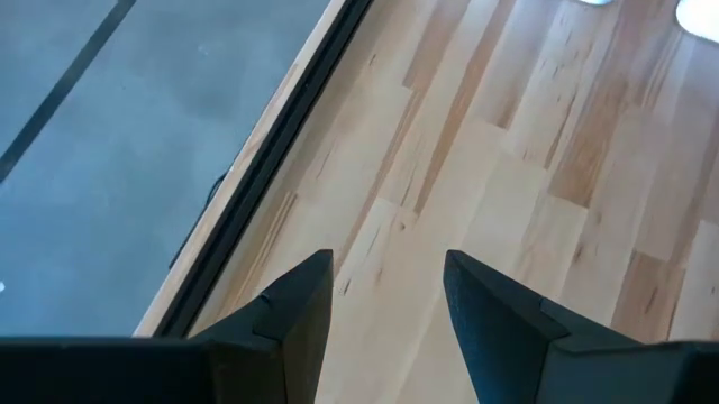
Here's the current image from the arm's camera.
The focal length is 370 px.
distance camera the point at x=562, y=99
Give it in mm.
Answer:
About 352 millimeters
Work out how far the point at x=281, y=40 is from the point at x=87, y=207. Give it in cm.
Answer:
About 94.0 centimeters
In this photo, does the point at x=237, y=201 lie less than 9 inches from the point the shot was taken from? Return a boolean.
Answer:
False
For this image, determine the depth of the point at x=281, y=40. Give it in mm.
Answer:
About 1416 millimeters
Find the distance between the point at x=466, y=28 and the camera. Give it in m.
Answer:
About 0.381 meters
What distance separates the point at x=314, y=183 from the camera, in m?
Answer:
About 0.347 meters
